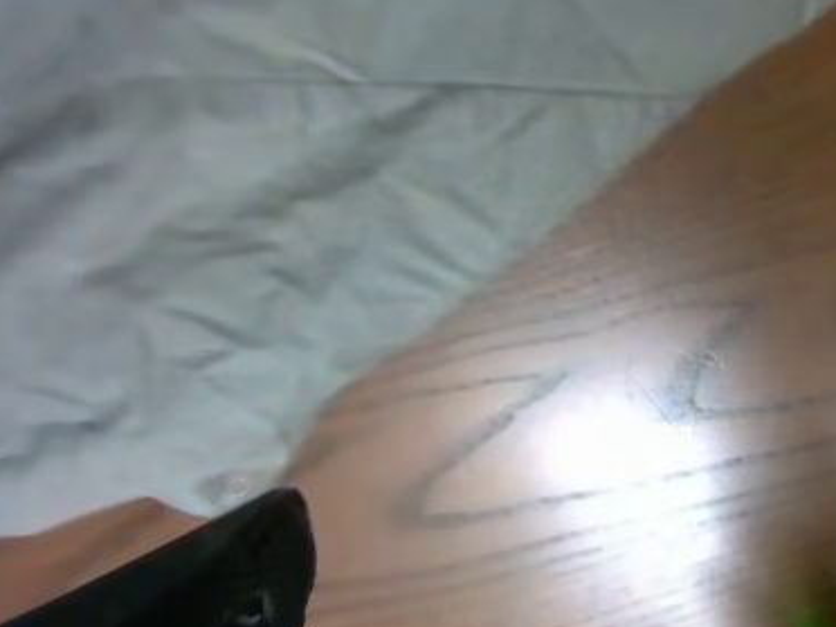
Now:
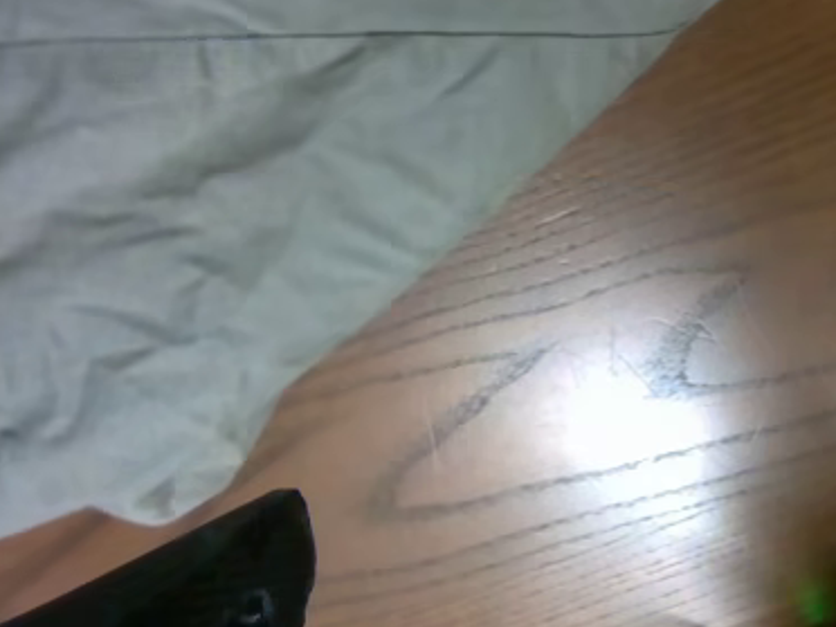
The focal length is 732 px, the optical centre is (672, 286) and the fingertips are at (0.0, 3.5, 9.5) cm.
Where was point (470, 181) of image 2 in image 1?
[515, 215]
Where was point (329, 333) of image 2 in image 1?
[382, 343]
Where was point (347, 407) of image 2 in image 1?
[384, 419]
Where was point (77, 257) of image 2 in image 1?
[176, 266]
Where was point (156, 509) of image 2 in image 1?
[208, 502]
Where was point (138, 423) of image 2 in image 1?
[207, 418]
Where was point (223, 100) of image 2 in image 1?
[314, 135]
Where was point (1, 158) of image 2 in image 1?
[125, 175]
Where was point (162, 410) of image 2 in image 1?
[231, 406]
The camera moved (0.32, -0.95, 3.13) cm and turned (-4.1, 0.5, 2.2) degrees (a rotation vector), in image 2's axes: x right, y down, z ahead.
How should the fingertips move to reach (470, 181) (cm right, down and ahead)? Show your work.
In image 1: (515, 215)
Lens distortion: small
With the camera's turn undone = (515, 215) rotated by (4.1, -0.5, -2.2) degrees = (503, 168)
Disparity in x = 503 − 470 = 33 px
Pixels from centre = 503 − 672 = -169 px
Depth = (focal length × move right − pixels from centre × move ahead) / disparity = (732 × 0.32 − (-169) × 3.13) / 33 = (234.24 − (-528.97)) / 33 = 763.21 / 33 = 23.1 cm
Right of the camera = (x − centre x) × depth / focal length = (470 − 672) × 23.1 / 732 = -6.4 cm
Down from the camera = (y − centre y) × depth / focal length = (181 − 286) × 23.1 / 732 = -3.3 cm
Offset = (right, down, depth) − fingertips = (-6.4, -3.3, 23.1) − (0.0, 3.5, 9.5) = (-6.4, -6.8, 13.6) cm
Between the fingers? no
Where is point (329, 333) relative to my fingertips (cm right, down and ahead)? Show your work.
In image 1: (382, 343)
Lens distortion: small
With the camera's turn undone = (382, 343) rotated by (4.1, -0.5, -2.2) degrees = (377, 302)
Disparity in x = 377 − 329 = 48 px
Pixels from centre = 377 − 672 = -295 px
Depth = (focal length × move right − pixels from centre × move ahead) / disparity = (732 × 0.32 − (-295) × 3.13) / 48 = (234.24 − (-923.35)) / 48 = 1157.59 / 48 = 24.1 cm
Right of the camera = (x − centre x) × depth / focal length = (329 − 672) × 24.1 / 732 = -11.3 cm
Down from the camera = (y − centre y) × depth / focal length = (333 − 286) × 24.1 / 732 = 1.5 cm
Offset = (right, down, depth) − fingertips = (-11.3, 1.5, 24.1) − (0.0, 3.5, 9.5) = (-11.3, -2.0, 14.6) cm
Between the fingers? no
